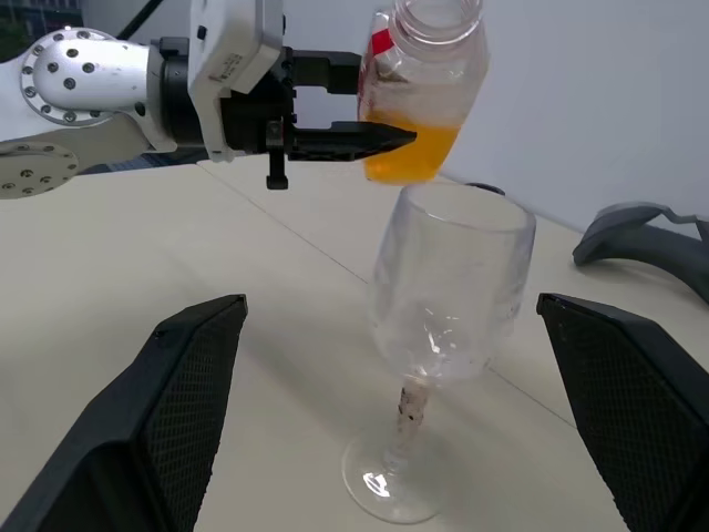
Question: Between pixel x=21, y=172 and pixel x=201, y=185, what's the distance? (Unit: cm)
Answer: about 40.1 cm

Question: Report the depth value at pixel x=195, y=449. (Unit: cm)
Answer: about 7.1 cm

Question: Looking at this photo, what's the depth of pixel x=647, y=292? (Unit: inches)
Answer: about 19.2 in

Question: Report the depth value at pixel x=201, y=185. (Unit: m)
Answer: about 0.621 m

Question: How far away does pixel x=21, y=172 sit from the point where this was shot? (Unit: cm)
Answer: about 22.7 cm

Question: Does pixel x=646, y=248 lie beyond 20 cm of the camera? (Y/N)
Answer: Y

